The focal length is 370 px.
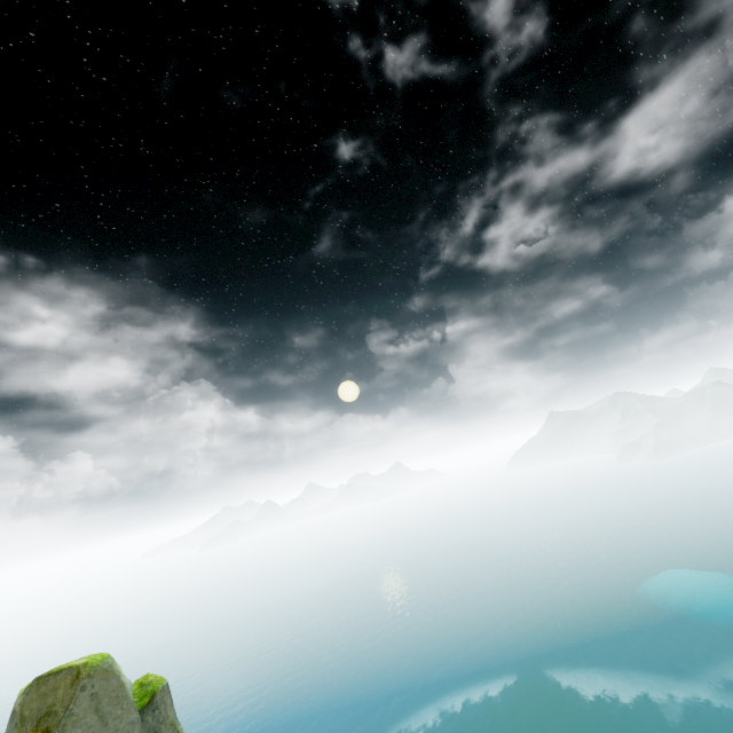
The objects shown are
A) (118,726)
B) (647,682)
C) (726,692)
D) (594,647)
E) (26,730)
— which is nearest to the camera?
(26,730)

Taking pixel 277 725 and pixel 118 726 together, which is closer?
pixel 118 726

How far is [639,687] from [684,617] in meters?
17.8

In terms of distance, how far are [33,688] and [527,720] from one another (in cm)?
7705

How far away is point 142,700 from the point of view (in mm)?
10242

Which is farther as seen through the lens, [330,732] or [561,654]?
[561,654]

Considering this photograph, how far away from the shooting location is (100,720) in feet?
29.8

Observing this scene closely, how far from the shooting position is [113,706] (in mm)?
9398

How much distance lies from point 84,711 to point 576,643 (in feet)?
317

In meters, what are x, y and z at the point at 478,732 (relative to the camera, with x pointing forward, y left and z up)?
(60.34, -18.39, -60.25)

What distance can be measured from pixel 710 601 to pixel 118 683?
316ft

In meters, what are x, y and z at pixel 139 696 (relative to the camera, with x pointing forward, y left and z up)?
(10.38, 6.44, -9.35)

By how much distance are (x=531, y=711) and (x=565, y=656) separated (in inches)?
777

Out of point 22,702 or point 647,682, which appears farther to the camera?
point 647,682

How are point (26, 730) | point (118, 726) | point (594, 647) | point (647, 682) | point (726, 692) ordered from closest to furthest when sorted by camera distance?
point (26, 730) → point (118, 726) → point (726, 692) → point (647, 682) → point (594, 647)

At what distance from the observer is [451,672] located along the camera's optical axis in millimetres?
73500

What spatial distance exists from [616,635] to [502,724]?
34292 mm

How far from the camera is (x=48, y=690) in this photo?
905 centimetres

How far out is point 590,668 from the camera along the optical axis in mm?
67750

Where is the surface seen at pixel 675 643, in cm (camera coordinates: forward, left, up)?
(6669, -5616, -5033)

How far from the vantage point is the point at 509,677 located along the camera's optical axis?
228 feet

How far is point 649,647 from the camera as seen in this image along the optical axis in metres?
69.9

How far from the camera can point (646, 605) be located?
76.6 m
